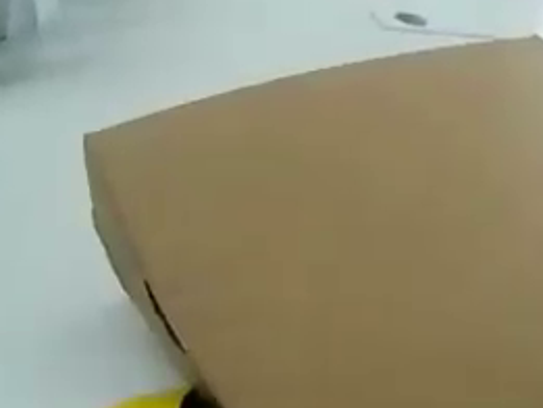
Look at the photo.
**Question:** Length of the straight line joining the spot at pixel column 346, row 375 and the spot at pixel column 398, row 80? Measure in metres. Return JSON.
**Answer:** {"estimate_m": 0.131}

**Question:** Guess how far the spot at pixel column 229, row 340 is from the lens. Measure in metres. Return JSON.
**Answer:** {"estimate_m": 0.095}

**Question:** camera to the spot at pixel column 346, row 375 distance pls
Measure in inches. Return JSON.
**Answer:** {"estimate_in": 3.5}

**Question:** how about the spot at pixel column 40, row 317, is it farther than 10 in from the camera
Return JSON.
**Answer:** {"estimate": false}

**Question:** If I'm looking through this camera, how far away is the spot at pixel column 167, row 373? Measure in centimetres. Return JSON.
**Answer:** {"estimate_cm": 17.7}

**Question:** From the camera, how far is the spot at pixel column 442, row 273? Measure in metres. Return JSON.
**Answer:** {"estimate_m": 0.109}

